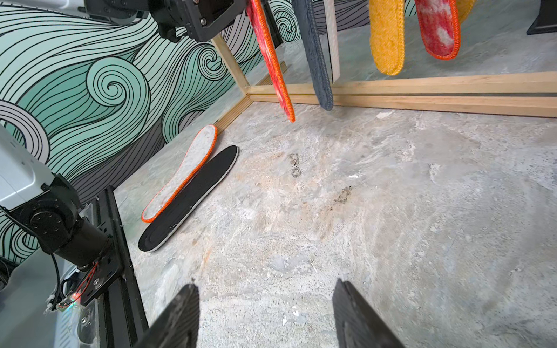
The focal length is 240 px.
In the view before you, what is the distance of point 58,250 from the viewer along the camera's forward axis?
1.166 feet

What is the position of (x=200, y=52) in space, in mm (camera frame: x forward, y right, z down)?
(763, -258, -372)

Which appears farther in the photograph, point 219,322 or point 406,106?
point 406,106

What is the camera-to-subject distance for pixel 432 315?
6.97 inches

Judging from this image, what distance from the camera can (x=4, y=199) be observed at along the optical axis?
0.974 ft

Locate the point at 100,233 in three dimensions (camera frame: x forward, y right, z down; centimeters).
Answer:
(41.2, -32.8, 10.3)

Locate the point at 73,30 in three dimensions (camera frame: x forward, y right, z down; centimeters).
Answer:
(56.0, -51.4, -33.5)

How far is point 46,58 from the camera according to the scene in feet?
1.769

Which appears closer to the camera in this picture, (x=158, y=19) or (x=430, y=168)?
(x=430, y=168)

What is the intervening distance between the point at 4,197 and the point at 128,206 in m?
0.239

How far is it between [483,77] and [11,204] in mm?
597

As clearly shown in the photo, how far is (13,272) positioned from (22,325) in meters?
0.290

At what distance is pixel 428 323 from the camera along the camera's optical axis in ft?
0.574

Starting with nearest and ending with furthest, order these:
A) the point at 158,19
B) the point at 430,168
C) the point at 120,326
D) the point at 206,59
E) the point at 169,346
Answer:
the point at 169,346 → the point at 430,168 → the point at 120,326 → the point at 158,19 → the point at 206,59

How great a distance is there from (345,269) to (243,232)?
142 millimetres

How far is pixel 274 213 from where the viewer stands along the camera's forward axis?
1.031ft

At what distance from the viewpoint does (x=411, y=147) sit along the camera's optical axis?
0.960ft

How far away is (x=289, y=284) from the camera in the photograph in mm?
239

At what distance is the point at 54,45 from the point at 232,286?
703mm

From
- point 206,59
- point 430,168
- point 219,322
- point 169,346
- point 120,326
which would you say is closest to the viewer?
point 169,346

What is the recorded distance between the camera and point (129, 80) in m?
0.655

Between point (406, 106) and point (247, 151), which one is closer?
point (406, 106)

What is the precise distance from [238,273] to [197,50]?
71.7 centimetres
